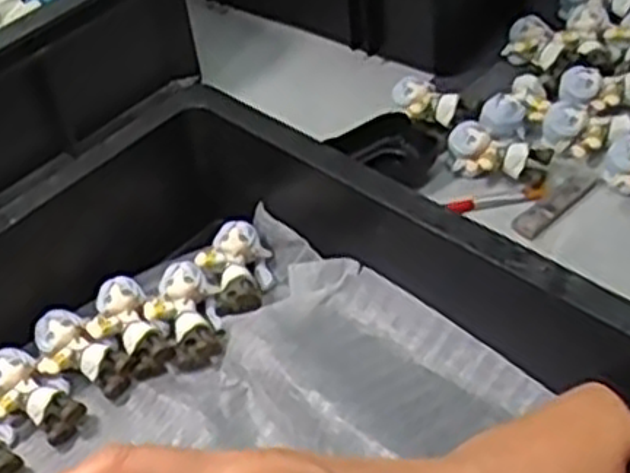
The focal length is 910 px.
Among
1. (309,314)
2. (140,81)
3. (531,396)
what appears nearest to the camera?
(531,396)

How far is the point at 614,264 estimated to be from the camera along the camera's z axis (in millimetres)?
545

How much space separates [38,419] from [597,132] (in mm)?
374

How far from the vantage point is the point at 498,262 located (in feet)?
1.419

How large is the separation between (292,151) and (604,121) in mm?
209

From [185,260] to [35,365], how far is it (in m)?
0.106

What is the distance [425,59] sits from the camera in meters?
0.658

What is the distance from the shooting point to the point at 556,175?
586 millimetres

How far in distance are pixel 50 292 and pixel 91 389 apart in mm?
71

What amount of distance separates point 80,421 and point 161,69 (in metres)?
0.279

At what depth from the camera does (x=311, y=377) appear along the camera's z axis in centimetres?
46.0

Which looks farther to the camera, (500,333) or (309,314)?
(309,314)

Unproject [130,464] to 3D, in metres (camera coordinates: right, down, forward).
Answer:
(-0.053, 0.066, 0.257)

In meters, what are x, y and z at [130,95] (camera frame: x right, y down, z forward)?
(-0.132, -0.101, 0.647)

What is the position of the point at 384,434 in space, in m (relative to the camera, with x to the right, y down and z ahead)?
(0.033, 0.093, 0.431)

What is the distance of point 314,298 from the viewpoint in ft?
1.670

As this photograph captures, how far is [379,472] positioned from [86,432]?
256 millimetres

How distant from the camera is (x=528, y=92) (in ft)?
2.001

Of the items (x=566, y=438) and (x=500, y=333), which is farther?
(x=500, y=333)

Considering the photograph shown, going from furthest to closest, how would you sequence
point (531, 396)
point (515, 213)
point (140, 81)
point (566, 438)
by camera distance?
point (140, 81), point (515, 213), point (531, 396), point (566, 438)

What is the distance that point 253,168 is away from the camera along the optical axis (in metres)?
0.531

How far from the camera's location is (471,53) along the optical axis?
654 millimetres

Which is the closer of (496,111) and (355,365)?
(355,365)
